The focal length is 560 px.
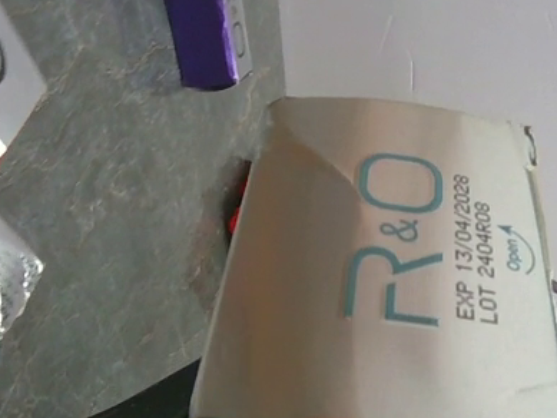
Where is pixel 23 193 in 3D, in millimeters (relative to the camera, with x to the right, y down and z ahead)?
(-102, -5, 245)

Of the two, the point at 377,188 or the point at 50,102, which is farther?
the point at 50,102

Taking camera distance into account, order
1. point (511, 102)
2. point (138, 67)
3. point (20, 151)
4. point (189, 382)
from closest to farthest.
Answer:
point (189, 382) → point (20, 151) → point (138, 67) → point (511, 102)

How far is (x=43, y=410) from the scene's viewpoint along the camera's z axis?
0.245m

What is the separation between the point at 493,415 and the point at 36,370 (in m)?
0.225

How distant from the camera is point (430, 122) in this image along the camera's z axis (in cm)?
9.0

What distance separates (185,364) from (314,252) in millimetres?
333

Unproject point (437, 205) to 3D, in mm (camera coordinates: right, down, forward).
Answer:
(23, -1, 79)

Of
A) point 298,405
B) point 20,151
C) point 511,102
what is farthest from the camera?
point 511,102

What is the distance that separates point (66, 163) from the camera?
0.275m

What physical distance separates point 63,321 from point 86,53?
13.1cm

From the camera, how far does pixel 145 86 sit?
1.175 ft

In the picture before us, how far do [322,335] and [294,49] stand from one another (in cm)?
72.3

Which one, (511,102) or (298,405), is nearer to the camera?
(298,405)

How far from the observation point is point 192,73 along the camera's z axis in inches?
16.09

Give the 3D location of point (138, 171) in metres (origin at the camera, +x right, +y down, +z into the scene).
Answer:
(-0.080, -0.021, 0.342)

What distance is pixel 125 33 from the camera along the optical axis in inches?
13.26

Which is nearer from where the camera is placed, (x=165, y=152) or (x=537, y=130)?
(x=165, y=152)

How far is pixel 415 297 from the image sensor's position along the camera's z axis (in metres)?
0.070

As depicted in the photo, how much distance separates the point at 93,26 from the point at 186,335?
201mm

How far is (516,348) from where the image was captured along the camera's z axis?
0.067 m

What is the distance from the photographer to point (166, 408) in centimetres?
8.5
